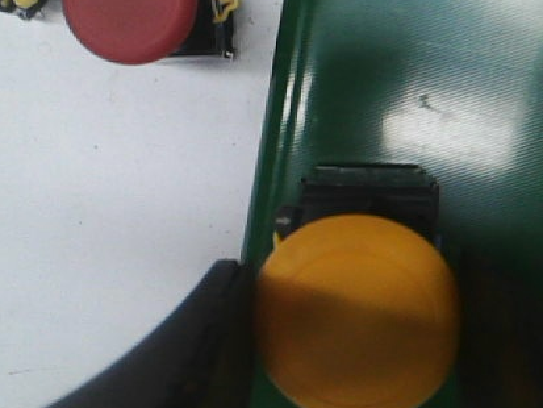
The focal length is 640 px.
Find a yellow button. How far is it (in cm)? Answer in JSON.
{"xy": [359, 304], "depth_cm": 11.6}
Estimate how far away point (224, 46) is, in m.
0.23
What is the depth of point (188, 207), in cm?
26.3
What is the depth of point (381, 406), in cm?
11.7
